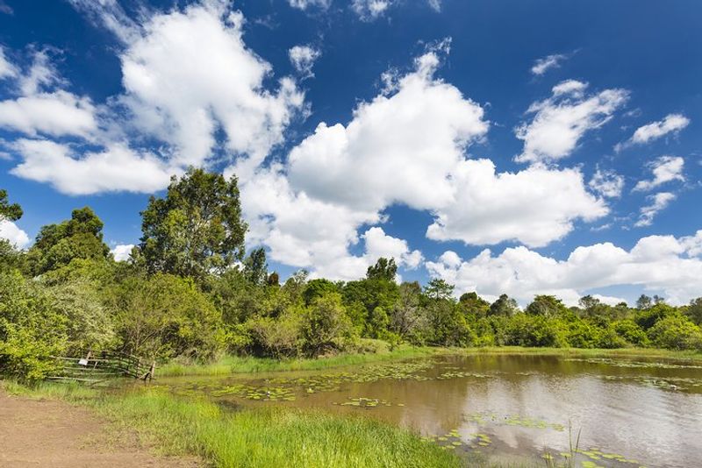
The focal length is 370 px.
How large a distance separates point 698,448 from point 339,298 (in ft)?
83.9

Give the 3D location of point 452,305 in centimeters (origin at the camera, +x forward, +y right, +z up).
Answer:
(6438, 1777, -1254)

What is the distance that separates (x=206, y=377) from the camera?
2480 centimetres

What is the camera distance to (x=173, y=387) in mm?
20500

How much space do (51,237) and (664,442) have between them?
65070 millimetres

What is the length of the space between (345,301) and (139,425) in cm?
4331

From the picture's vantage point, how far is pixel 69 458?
7516 mm

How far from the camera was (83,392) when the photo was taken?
608 inches

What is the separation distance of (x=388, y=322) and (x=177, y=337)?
32278mm

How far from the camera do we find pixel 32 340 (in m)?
14.9

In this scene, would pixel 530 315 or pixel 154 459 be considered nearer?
pixel 154 459

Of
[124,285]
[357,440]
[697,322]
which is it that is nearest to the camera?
[357,440]

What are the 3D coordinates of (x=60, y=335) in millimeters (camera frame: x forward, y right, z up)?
(16938, -13379, -4676)

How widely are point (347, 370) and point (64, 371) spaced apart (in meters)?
19.1

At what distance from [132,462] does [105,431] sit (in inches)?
117

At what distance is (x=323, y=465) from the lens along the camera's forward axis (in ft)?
22.3

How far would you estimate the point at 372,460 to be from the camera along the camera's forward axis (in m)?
8.20

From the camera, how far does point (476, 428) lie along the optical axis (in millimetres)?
14508

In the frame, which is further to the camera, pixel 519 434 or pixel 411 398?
pixel 411 398

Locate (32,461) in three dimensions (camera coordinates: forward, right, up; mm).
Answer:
(7109, -6160, -4409)

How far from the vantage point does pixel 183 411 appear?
12906 millimetres

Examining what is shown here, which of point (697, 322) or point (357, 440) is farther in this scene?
point (697, 322)

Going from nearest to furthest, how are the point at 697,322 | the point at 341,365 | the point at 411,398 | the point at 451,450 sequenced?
the point at 451,450 → the point at 411,398 → the point at 341,365 → the point at 697,322
